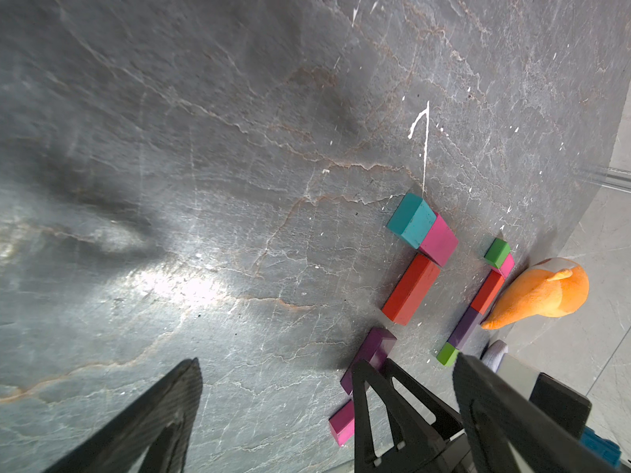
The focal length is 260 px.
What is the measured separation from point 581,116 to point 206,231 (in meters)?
0.493

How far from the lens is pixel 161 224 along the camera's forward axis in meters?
0.110

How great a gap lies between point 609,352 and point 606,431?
0.160 meters

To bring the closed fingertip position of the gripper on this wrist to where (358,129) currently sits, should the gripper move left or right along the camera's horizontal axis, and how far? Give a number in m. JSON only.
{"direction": "right", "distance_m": 0.019}

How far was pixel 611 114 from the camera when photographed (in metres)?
0.423

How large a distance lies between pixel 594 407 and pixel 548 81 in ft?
2.445

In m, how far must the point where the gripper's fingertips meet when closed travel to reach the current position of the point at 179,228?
0.081

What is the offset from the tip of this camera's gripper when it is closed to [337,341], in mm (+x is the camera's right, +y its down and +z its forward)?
(14, 33, 122)

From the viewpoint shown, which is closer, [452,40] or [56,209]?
[56,209]

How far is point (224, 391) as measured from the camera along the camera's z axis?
16.9cm

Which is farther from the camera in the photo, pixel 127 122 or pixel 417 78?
pixel 417 78

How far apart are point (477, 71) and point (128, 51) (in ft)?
0.674

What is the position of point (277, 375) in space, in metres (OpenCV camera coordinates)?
(-0.026, 0.091, 0.191)

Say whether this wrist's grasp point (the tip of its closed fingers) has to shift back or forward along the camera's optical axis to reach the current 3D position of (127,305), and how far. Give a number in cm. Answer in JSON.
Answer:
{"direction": "forward", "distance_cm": 1.9}

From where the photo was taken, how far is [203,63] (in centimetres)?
9.5

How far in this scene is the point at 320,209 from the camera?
5.97 inches

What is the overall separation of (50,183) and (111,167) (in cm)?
1.6

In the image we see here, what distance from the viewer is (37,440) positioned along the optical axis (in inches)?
4.70

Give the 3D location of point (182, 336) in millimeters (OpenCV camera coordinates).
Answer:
(-65, 46, 136)

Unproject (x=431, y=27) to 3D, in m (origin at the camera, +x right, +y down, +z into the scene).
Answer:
(0.066, -0.110, 0.142)

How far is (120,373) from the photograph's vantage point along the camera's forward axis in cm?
12.6

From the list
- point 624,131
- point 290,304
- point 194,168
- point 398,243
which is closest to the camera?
point 194,168

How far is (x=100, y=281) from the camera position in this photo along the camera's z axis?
0.106m

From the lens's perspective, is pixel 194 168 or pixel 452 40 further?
pixel 452 40

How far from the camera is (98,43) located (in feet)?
0.261

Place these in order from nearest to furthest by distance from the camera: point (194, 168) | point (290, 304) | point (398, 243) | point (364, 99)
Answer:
point (194, 168) < point (364, 99) < point (290, 304) < point (398, 243)

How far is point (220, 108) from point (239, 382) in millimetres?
150
